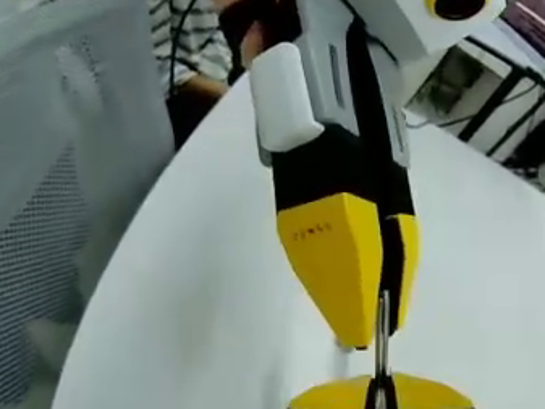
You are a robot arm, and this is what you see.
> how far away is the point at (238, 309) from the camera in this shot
The range from the camera to the point at (238, 309) is 24.4 cm.
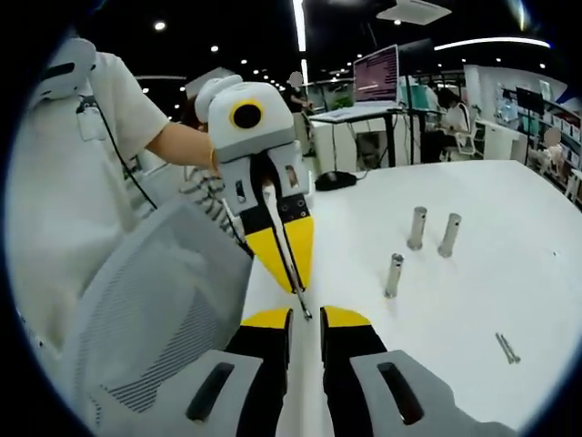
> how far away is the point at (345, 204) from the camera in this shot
The range from the camera to the point at (345, 204) is 40.2 cm.
